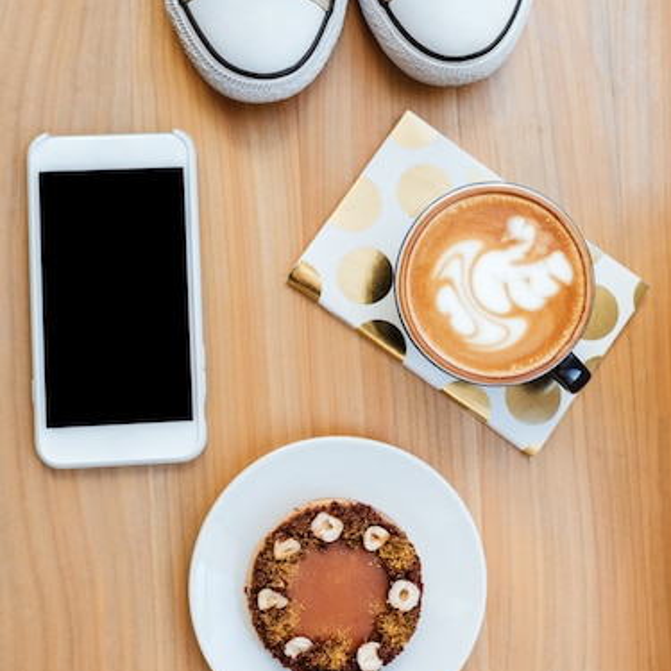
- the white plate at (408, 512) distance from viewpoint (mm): 720
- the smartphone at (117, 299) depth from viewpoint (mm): 718
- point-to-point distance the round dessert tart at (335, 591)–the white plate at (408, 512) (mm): 45
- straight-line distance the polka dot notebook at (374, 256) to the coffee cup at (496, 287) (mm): 62
